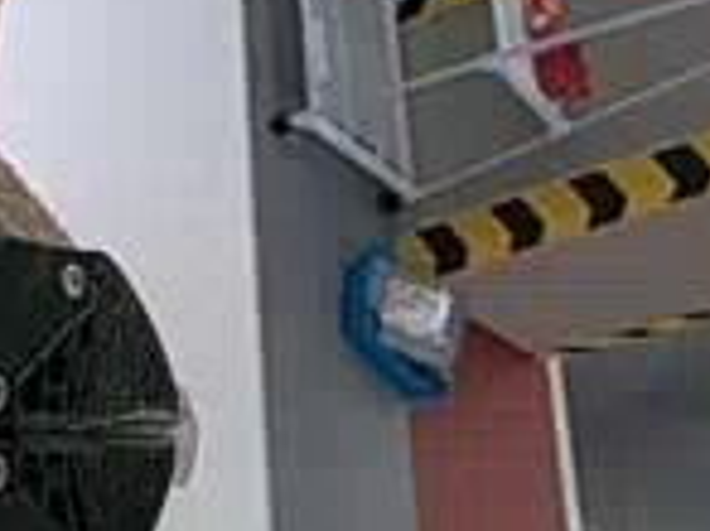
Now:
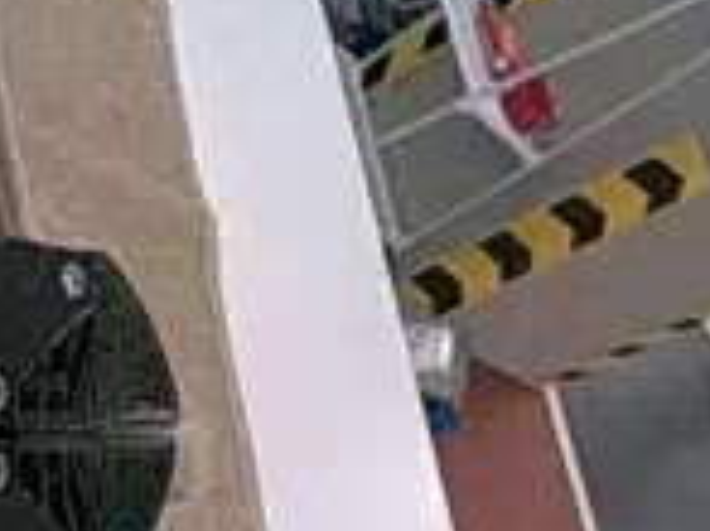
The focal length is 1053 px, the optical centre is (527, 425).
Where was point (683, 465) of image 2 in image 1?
[681, 446]
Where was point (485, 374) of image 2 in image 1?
[483, 338]
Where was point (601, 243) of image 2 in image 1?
[619, 226]
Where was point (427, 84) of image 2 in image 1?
[462, 29]
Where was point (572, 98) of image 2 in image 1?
[607, 71]
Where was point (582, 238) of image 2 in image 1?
[599, 218]
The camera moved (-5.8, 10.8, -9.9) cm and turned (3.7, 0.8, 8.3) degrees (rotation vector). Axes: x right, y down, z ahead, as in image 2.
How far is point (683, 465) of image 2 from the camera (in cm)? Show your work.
Match in image 1: (681, 446)
Lens distortion: small
With the camera's turn undone = (681, 446) rotated by (-3.7, -0.8, -8.3) degrees = (673, 492)
Shift in y = 492 - 465 = 27 px
Pixels from centre = 492 - 425 = 67 px
Depth = (focal length * move down - pixels from centre * move ahead) / shift = (1053 * 10.8 - 67 * (-9.9)) / 27 = (11372.4 - (-663.3)) / 27 = 12035.7 / 27 = 445.8 cm
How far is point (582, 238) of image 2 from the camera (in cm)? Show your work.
Match in image 1: (599, 218)
Lens distortion: small
With the camera's turn undone = (599, 218) rotated by (-3.7, -0.8, -8.3) degrees = (558, 281)
Shift in y = 281 - 238 = 43 px
Pixels from centre = 281 - 425 = -144 px
Depth = (focal length * move down - pixels from centre * move ahead) / shift = (1053 * 10.8 - (-144) * (-9.9)) / 43 = (11372.4 - 1425.6) / 43 = 9946.8 / 43 = 231.3 cm
